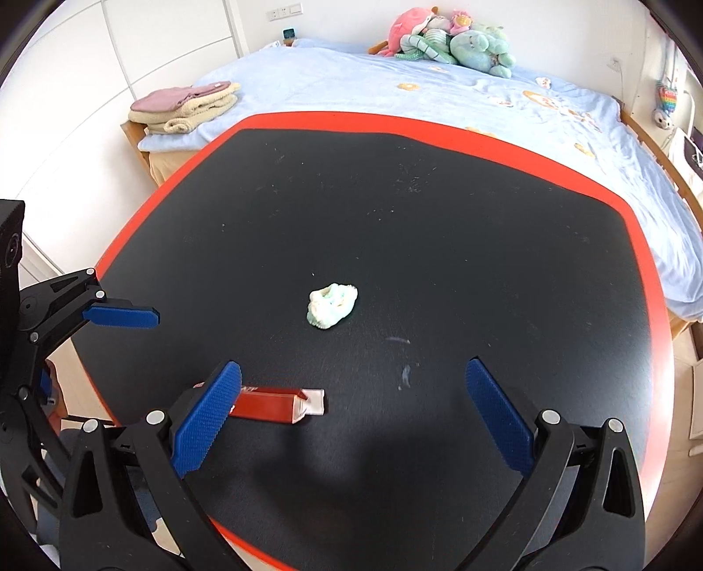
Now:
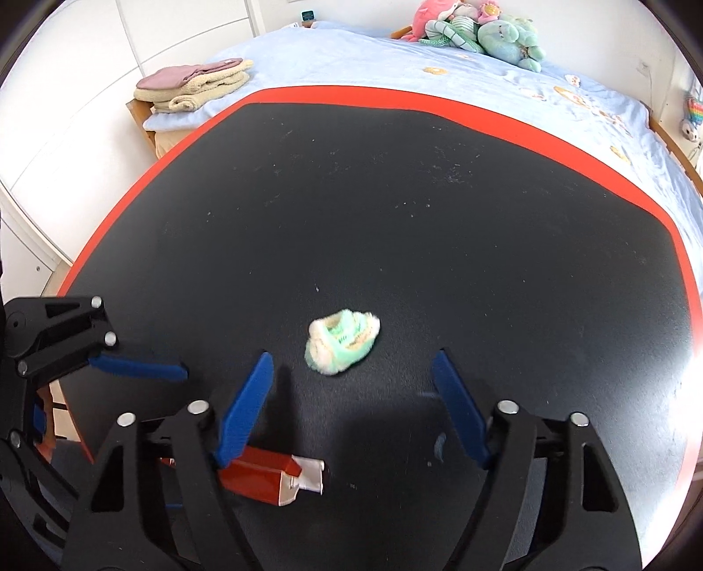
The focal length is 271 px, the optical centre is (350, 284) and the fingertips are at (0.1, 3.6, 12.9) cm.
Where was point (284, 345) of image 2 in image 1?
[290, 312]
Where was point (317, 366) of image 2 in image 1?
[316, 320]
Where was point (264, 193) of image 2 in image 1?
[267, 207]
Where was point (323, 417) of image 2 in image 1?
[321, 358]
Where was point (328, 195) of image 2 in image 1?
[317, 207]
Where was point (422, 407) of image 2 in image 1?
[394, 349]
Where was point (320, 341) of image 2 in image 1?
[318, 303]
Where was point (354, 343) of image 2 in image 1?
[340, 305]
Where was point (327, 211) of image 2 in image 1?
[317, 219]
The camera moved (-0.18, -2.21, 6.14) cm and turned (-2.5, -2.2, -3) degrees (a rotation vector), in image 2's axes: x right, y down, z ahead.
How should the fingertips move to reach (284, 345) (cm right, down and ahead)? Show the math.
Same point in image 1: (290, 312)
Lens distortion: small
Corrected for the turn = (290, 312) rotated by (2.5, 2.2, 3) degrees = (300, 297)
Shift in y = 297 - 345 = -48 px
Pixels from centre = 297 - 284 = 13 px
Depth = (focal length * move down - pixels from centre * move ahead) / shift = (271 * (-2.21) - 13 * 6.14) / (-48) = (-598.91 - 79.82) / (-48) = -678.73 / (-48) = 14.1 cm
Right of the camera ≈ -3.6 cm
Down from the camera ≈ 3.3 cm
From the fingertips = (right, down, depth) - fingertips = (-3.6, 3.3, 14.1) - (0.1, 3.6, 12.9) = (-3.7, -0.3, 1.2) cm
Between the fingers? maybe
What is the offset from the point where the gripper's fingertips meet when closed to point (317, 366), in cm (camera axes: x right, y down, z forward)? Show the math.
Same point in image 1: (316, 320)
Lens distortion: small
Corrected for the turn = (316, 320) rotated by (2.5, 2.2, 3) degrees = (325, 306)
Shift in y = 306 - 366 = -60 px
Pixels from centre = 306 - 284 = 22 px
Depth = (focal length * move down - pixels from centre * move ahead) / shift = (271 * (-2.21) - 22 * 6.14) / (-60) = (-598.91 - 135.08) / (-60) = -733.99 / (-60) = 12.2 cm
Right of the camera ≈ -1.6 cm
Down from the camera ≈ 3.8 cm
From the fingertips = (right, down, depth) - fingertips = (-1.6, 3.8, 12.2) - (0.1, 3.6, 12.9) = (-1.7, 0.2, -0.7) cm
Between the fingers? yes
